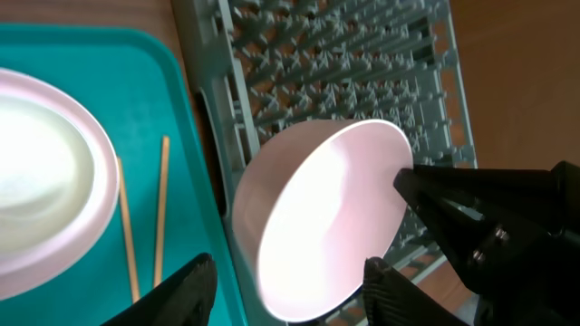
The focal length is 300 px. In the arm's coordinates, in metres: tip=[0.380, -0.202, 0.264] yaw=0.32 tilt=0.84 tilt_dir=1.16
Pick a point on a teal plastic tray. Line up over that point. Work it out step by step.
Teal plastic tray: pixel (107, 64)
Going straight down, the gripper lands at: (137, 221)
Gap right in the picture ≈ -0.041 m
Gap up in the picture ≈ 0.162 m
Picture right, in the arm's axes = (cos(yaw), sin(yaw)) = (cos(0.32), sin(0.32)) = (0.949, 0.315)
Picture up, in the arm's axes = (-sin(yaw), cos(yaw)) = (-0.315, 0.949)
Move = gap right × picture right + gap up × picture up = -0.041 × (0.949, 0.315) + 0.162 × (-0.315, 0.949) = (-0.090, 0.141) m
Target = tip + move = (0.380, -0.202) + (-0.090, 0.141) = (0.290, -0.061) m
Distance to move = √((-0.090)² + 0.141²) = 0.167 m
Lined up before the move (within 0.02 m)? 0.167 ≥ 0.02, so no
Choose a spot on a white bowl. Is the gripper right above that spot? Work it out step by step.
White bowl: pixel (59, 173)
Going straight down, the gripper lands at: (137, 221)
Gap right in the picture ≈ -0.070 m
Gap up in the picture ≈ 0.046 m
Picture right, in the arm's axes = (cos(yaw), sin(yaw)) = (cos(0.32), sin(0.32)) = (0.949, 0.315)
Picture up, in the arm's axes = (-sin(yaw), cos(yaw)) = (-0.315, 0.949)
Move = gap right × picture right + gap up × picture up = -0.070 × (0.949, 0.315) + 0.046 × (-0.315, 0.949) = (-0.081, 0.022) m
Target = tip + move = (0.380, -0.202) + (-0.081, 0.022) = (0.299, -0.180) m
Distance to move = √((-0.081)² + 0.022²) = 0.084 m
Lined up (within 0.02 m)? 0.084 ≥ 0.02, so no
